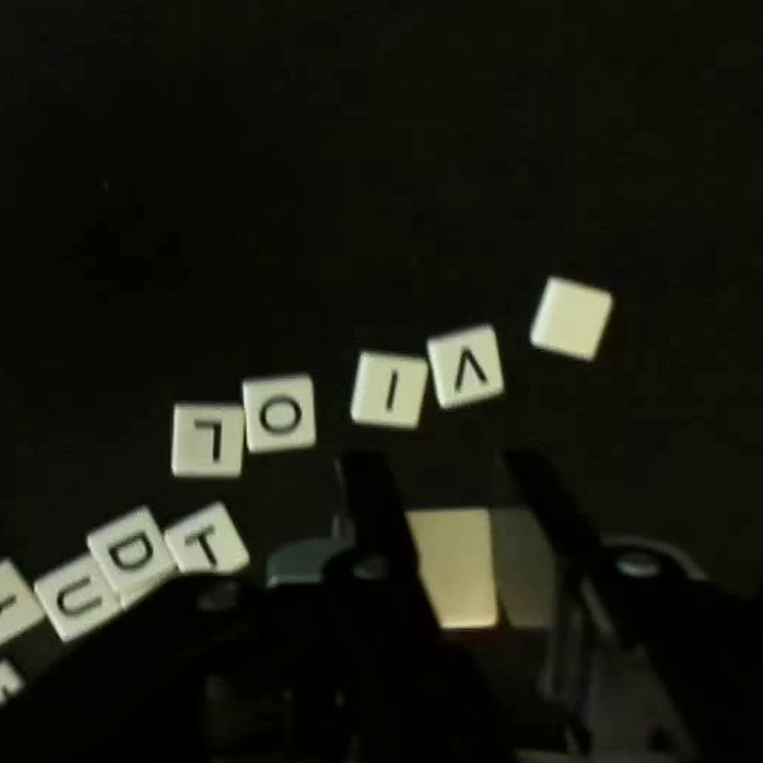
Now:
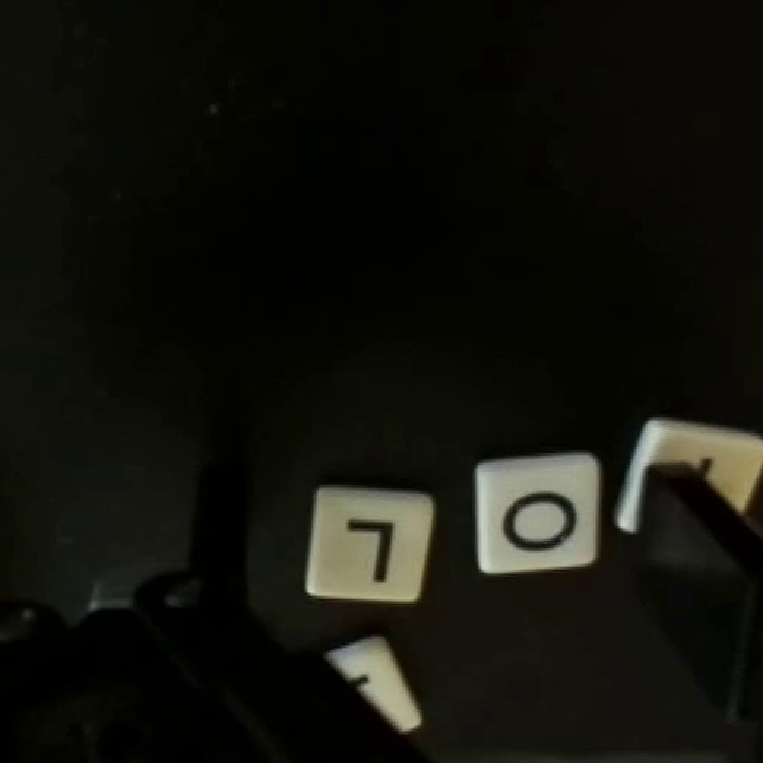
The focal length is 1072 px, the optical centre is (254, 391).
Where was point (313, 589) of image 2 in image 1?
[176, 468]
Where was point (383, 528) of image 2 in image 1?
[215, 426]
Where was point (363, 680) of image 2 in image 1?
[210, 529]
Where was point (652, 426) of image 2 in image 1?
[363, 355]
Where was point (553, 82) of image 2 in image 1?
[284, 162]
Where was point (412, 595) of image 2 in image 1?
[236, 470]
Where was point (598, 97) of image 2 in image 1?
[308, 169]
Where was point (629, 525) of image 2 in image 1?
[356, 419]
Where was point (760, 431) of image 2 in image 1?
[423, 354]
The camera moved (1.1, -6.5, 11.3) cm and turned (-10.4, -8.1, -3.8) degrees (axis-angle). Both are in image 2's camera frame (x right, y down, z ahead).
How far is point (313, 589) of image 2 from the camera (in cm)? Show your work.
Same point in image 1: (176, 468)
Lens distortion: small
Corrected for the turn = (176, 468) rotated by (10.4, 8.1, 3.8) degrees = (330, 272)
Disparity in y = 272 − 589 = -317 px
Pixels from centre = 272 − 391 = -119 px
Depth = (focal length × move down − pixels from centre × move ahead) / disparity = (1072 × (-6.5) − (-119) × 11.3) / (-317) = (-6968 − (-1344.7)) / (-317) = -5623.3 / (-317) = 17.7 cm
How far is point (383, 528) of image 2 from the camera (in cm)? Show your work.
Same point in image 1: (215, 426)
Lens distortion: small
Corrected for the turn = (215, 426) rotated by (10.4, 8.1, 3.8) degrees = (372, 232)
Disparity in y = 232 − 528 = -296 px
Pixels from centre = 232 − 391 = -159 px
Depth = (focal length × move down − pixels from centre × move ahead) / disparity = (1072 × (-6.5) − (-159) × 11.3) / (-296) = (-6968 − (-1796.7)) / (-296) = -5171.3 / (-296) = 17.5 cm
